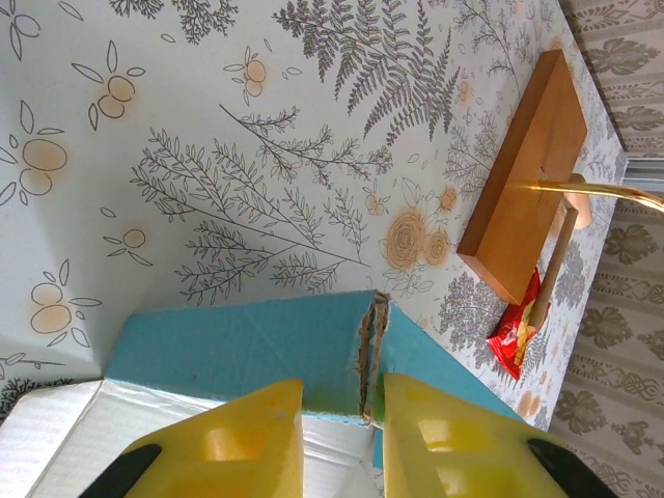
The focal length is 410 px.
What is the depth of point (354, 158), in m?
0.24
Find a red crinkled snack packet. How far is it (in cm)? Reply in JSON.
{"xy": [513, 334], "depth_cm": 41.5}
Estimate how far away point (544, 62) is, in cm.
36.6
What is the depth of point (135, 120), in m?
0.16
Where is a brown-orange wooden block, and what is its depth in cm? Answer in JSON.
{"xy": [510, 222], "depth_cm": 35.7}
